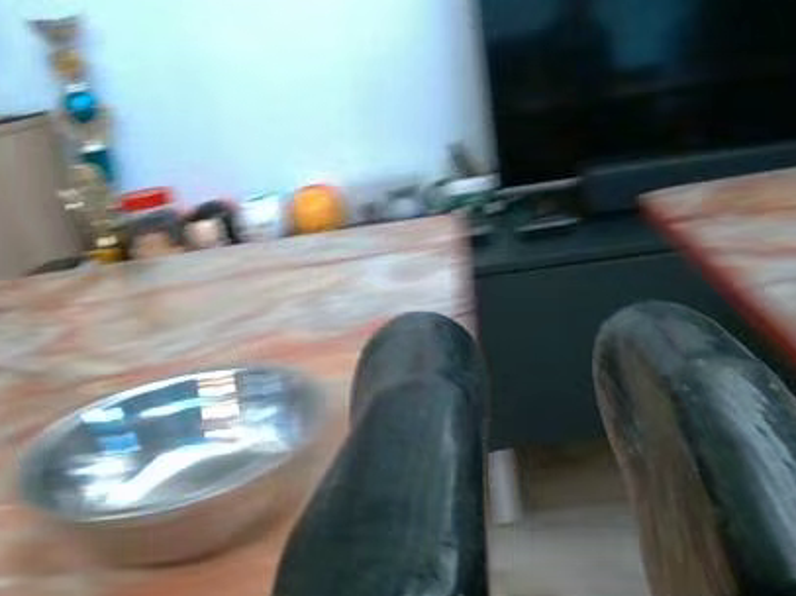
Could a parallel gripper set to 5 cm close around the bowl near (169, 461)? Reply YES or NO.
NO
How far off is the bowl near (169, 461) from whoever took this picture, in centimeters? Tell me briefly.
39.0 cm from the camera.
